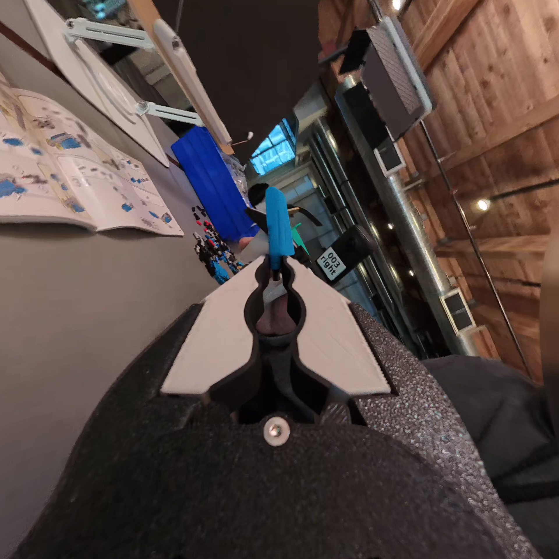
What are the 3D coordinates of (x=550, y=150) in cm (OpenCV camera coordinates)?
(255.1, -121.0, 220.3)

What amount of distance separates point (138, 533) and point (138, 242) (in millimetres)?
268

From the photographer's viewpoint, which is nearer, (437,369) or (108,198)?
(108,198)

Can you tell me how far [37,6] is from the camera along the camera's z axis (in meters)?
0.297

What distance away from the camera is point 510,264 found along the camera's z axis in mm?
3203

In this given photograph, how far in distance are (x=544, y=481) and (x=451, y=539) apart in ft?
1.109

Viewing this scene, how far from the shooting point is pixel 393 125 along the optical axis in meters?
0.806

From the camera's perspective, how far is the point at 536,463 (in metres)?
0.241

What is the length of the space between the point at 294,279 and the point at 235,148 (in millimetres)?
511

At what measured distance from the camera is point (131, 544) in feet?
0.123

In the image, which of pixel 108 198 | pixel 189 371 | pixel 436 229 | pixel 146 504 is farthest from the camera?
pixel 436 229

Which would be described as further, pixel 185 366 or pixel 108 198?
pixel 108 198

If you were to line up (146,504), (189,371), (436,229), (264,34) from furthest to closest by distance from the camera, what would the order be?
(436,229) > (264,34) > (189,371) > (146,504)

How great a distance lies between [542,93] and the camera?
2.064 m

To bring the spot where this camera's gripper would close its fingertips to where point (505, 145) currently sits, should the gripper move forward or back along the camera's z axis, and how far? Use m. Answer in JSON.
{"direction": "forward", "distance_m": 2.384}

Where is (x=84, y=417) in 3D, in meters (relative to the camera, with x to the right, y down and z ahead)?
(-0.107, 0.076, 0.129)

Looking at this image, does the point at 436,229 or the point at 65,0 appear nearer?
the point at 65,0

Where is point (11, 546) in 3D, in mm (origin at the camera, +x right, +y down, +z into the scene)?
(-100, 99, 87)

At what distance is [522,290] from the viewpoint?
10.524ft

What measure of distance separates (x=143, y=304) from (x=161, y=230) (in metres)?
0.137

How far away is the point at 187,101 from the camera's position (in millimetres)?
3986

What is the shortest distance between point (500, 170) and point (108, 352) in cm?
392.2

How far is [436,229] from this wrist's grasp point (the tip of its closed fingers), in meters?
4.944

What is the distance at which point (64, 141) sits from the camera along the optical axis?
0.205m

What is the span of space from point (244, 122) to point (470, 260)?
4.607 metres

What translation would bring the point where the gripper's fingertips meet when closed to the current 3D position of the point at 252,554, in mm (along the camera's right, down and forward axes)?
(-4, 58, -116)

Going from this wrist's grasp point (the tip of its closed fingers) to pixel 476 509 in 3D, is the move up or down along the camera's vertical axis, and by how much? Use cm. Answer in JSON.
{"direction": "down", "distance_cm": 5.8}
